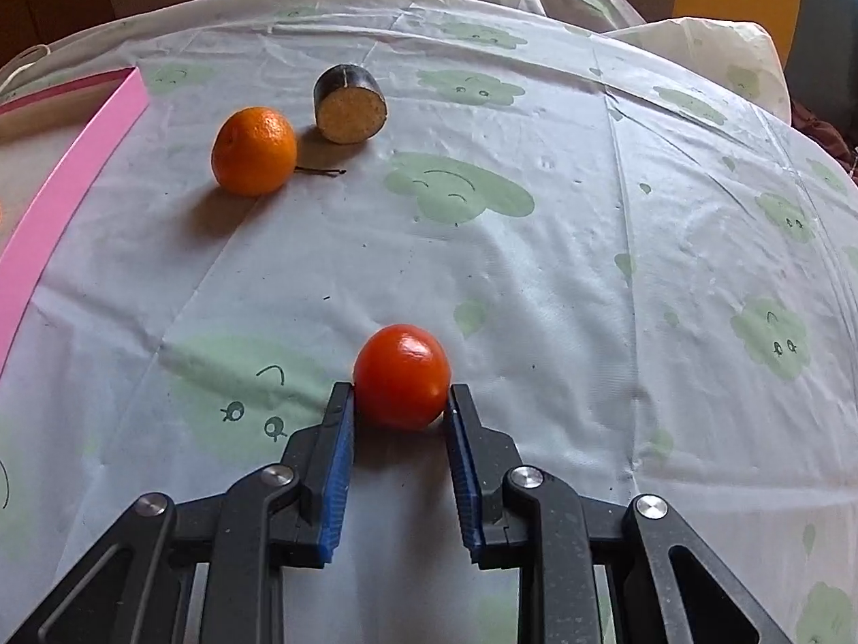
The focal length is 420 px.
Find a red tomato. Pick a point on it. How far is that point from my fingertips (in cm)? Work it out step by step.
Where the fingertips would meet: pixel (401, 402), depth ≈ 12.9 cm
Red tomato: pixel (400, 376), depth ≈ 11.1 cm
Forward = object depth - fingertip depth = 11.1 - 12.9 = -1.8 cm
Right of the fingertips ≈ 0.0 cm
Down from the fingertips ≈ -1.2 cm
Straight-line distance = √(forward² + right² + down²) = √((-1.8)² + 0.0² + (-1.2)²) = 2.2 cm
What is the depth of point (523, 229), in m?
0.172
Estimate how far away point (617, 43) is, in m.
0.319
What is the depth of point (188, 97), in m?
0.237
